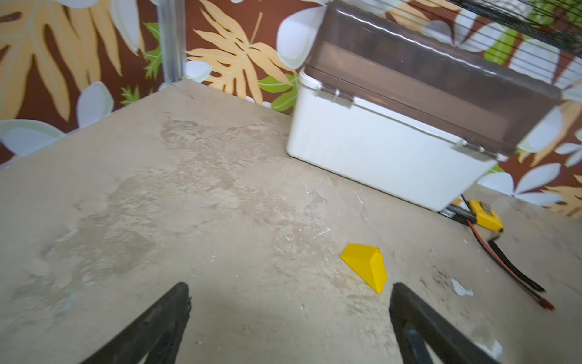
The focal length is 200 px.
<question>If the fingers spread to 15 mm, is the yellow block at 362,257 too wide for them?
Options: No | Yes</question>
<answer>Yes</answer>
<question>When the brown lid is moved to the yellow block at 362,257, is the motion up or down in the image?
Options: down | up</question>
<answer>down</answer>
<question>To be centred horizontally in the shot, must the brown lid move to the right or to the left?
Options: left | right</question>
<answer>left</answer>
